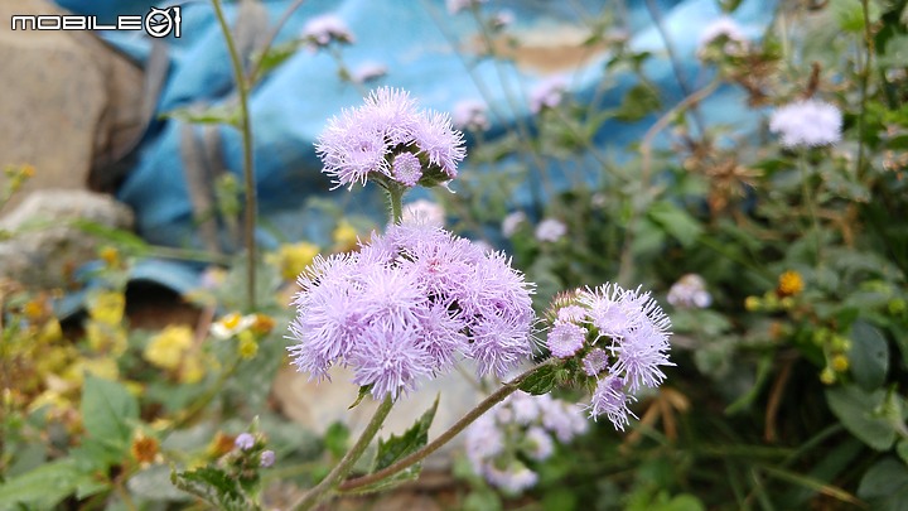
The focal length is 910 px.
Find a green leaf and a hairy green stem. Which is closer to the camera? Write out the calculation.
Green leaf: at (207, 115), depth: about 22.8 cm
Hairy green stem: at (447, 434), depth: about 16.0 cm
Depths: 16.0 < 22.8
Closer: hairy green stem
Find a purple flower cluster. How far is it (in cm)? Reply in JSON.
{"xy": [411, 309], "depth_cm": 14.5}
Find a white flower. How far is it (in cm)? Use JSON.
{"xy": [807, 124], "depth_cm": 25.0}
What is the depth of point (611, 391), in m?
0.150
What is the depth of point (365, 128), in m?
0.161
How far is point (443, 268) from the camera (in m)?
0.150
